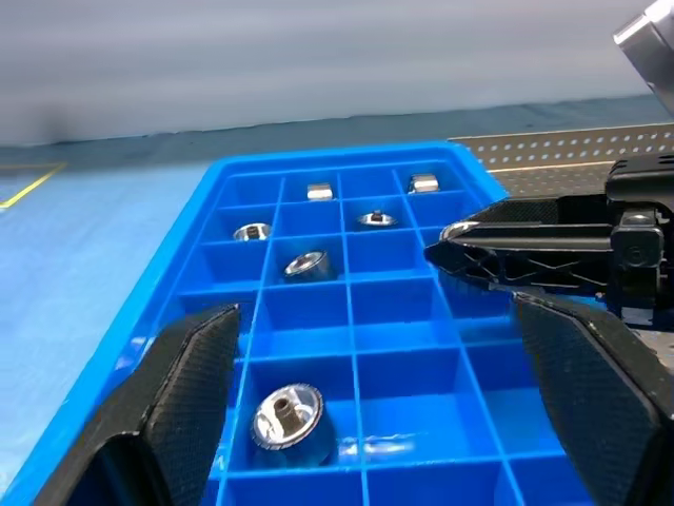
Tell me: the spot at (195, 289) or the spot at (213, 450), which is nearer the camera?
the spot at (213, 450)
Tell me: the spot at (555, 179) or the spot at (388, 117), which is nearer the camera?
the spot at (555, 179)
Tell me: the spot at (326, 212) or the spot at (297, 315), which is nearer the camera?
the spot at (297, 315)
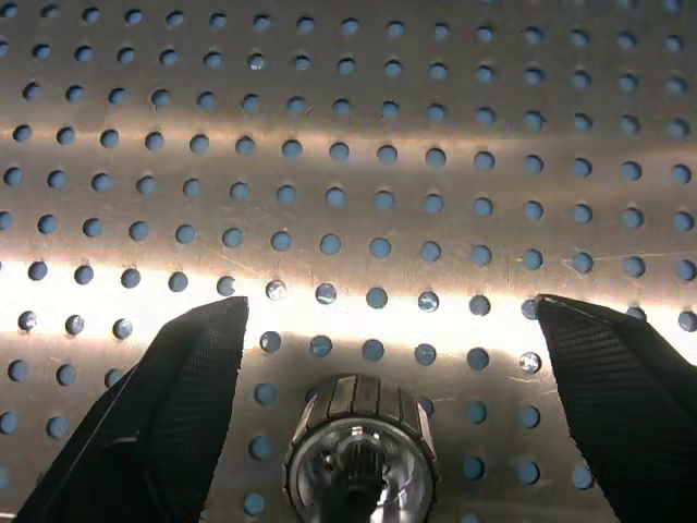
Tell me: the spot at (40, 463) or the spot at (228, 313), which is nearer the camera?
the spot at (228, 313)
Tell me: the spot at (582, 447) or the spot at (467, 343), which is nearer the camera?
the spot at (582, 447)
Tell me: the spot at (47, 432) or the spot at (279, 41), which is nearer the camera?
the spot at (47, 432)
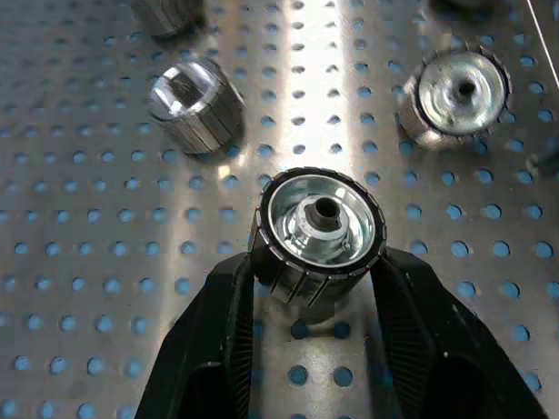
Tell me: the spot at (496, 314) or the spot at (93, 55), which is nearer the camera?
the spot at (496, 314)
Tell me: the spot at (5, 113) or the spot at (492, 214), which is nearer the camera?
the spot at (492, 214)
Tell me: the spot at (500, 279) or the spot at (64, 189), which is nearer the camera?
the spot at (500, 279)
